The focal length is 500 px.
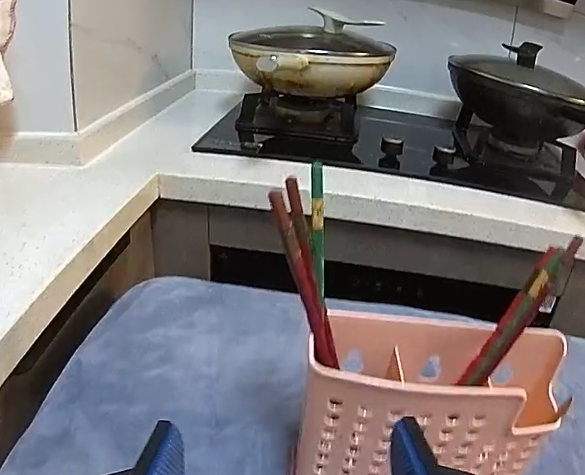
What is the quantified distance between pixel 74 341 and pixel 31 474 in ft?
0.708

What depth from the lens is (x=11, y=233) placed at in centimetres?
56.4

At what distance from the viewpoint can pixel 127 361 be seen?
18.35 inches

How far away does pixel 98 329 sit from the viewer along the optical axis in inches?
20.06

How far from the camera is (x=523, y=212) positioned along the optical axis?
73.2 centimetres

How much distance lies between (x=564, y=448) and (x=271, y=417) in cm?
28.8

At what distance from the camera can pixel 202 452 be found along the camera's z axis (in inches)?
15.04

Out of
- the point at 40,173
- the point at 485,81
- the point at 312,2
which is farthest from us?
the point at 312,2

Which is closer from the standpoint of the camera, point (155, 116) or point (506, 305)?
point (506, 305)

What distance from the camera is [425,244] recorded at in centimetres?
74.7

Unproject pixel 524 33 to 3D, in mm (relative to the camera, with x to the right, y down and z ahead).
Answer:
(568, -519, 1085)

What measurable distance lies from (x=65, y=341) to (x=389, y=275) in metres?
0.494

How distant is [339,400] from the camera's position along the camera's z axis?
0.954 ft

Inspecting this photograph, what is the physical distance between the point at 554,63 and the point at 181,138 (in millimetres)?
924

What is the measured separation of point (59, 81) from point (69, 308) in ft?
1.276

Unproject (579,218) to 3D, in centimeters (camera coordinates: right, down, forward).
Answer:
(47.8, -4.3, 74.5)

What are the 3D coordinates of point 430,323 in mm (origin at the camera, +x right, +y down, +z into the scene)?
(95, 58, 333)

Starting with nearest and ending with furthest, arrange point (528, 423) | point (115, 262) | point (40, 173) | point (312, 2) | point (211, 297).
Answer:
point (528, 423)
point (211, 297)
point (115, 262)
point (40, 173)
point (312, 2)

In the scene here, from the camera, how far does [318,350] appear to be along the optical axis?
308 mm

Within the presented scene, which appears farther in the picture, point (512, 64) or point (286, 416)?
point (512, 64)

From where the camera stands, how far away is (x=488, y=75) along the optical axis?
819mm

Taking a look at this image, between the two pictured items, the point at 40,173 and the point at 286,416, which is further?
the point at 40,173

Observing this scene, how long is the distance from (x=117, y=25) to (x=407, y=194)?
22.92 inches
